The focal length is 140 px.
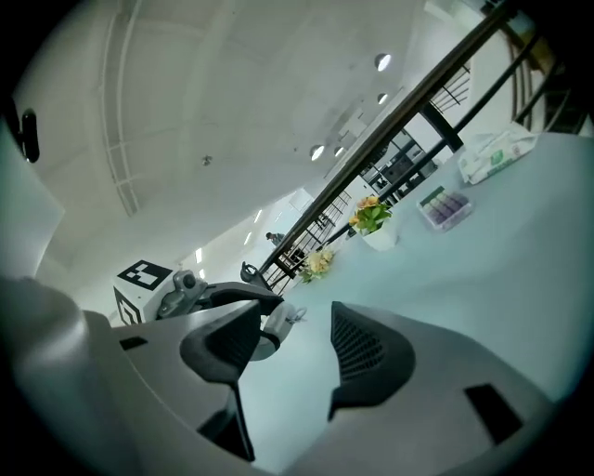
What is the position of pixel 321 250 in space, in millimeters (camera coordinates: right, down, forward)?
(119, 73, 695)

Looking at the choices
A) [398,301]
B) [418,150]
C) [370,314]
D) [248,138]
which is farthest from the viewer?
[418,150]

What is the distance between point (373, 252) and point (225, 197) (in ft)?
10.504

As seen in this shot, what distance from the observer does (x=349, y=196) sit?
615.2 cm

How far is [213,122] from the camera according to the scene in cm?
187.8

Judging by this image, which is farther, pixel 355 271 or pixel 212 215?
pixel 212 215

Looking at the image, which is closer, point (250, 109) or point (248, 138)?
point (250, 109)

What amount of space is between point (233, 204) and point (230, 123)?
171.9cm

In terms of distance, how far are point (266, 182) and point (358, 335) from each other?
4016 mm

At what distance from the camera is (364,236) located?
0.351 metres

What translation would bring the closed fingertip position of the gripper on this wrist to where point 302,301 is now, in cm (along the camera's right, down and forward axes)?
(2.5, 21.4, 43.5)

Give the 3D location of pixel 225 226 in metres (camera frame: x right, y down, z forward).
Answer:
(-1.600, -0.210, 2.893)

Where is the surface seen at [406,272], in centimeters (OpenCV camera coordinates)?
(20.9, 7.1, 22.5)

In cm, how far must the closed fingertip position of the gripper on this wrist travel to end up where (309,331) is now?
30.9

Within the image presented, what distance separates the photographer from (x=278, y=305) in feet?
0.510

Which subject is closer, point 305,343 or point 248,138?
point 305,343

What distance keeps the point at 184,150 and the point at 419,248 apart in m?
3.096

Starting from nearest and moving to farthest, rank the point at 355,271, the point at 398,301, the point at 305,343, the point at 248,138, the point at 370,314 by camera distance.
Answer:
the point at 370,314, the point at 398,301, the point at 305,343, the point at 355,271, the point at 248,138

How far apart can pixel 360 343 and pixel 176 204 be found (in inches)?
122.05

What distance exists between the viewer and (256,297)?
16.7 cm

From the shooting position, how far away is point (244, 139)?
257.8 cm

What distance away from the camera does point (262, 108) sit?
7.756 ft

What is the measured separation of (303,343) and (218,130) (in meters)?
3.203

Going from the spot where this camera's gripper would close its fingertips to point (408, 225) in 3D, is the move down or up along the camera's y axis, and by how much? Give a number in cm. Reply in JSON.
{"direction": "up", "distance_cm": 8.1}

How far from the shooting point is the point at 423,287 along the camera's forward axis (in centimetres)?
17.1

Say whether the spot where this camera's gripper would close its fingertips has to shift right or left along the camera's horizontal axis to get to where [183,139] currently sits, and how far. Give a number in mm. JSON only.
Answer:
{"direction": "left", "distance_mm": 1919}

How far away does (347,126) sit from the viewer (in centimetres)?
428.4
